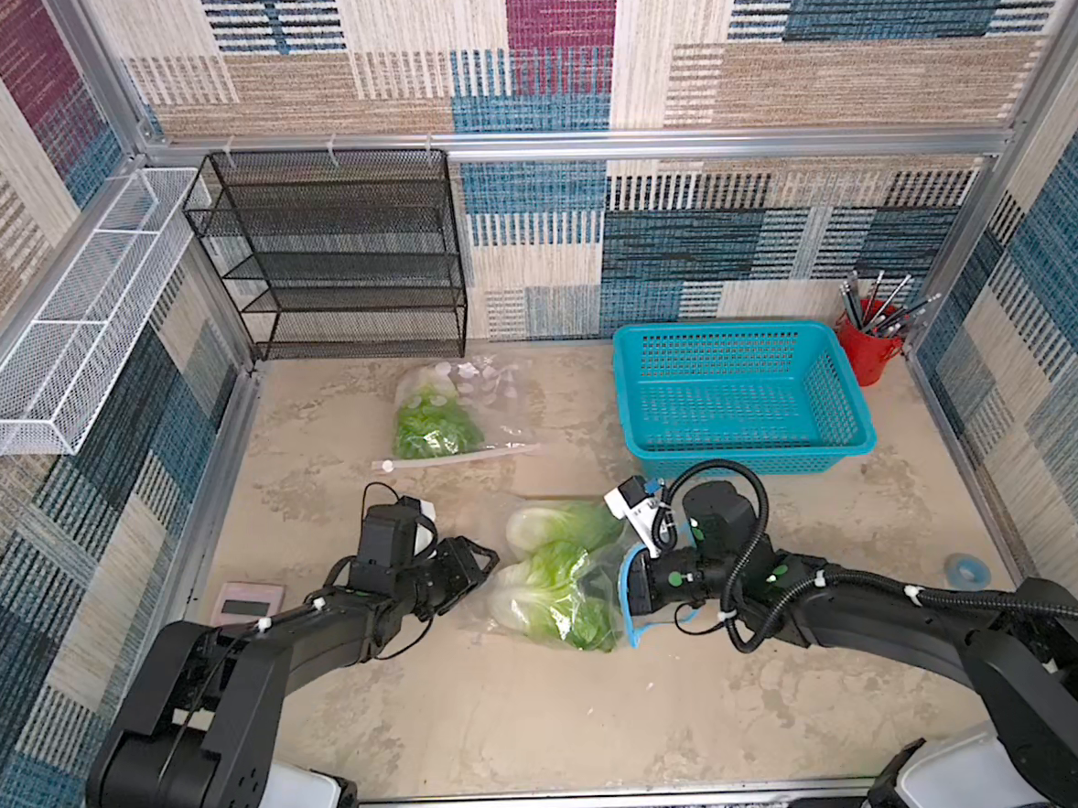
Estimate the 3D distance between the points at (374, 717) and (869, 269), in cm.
101.7
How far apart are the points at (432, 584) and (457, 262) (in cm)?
52.4
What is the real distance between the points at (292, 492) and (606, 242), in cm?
62.4
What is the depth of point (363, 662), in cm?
66.4
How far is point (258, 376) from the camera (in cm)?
122.5
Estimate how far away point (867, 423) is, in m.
0.99
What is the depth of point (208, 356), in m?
1.16
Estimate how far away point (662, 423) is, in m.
1.12
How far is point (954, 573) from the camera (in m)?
0.94
